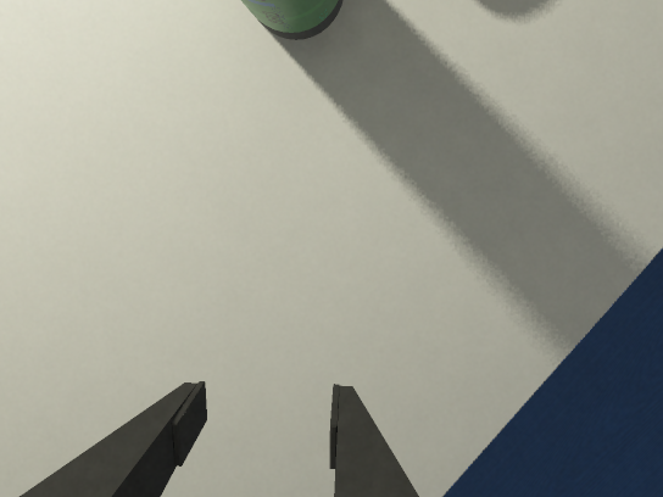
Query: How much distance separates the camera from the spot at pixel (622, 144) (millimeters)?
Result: 228
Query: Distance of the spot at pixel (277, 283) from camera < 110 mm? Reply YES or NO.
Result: NO
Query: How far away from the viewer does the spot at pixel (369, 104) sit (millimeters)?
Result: 234
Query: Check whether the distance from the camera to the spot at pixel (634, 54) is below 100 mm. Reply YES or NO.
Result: NO
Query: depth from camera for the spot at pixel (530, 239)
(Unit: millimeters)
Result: 243
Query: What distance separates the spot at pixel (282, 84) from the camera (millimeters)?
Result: 236
